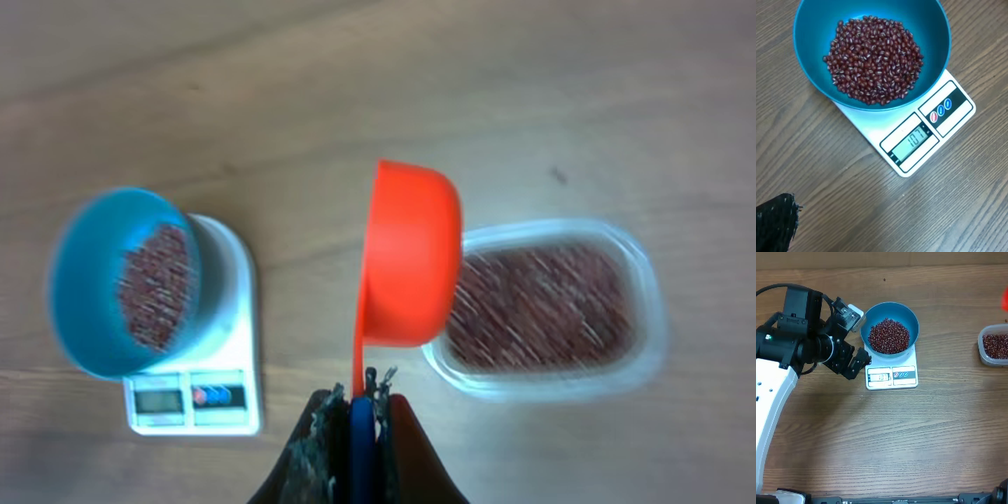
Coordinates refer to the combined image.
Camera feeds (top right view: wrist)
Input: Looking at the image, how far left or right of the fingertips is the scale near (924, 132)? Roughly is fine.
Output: Right: 2 cm
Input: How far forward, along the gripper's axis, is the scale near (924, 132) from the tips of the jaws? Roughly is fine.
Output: 21 cm
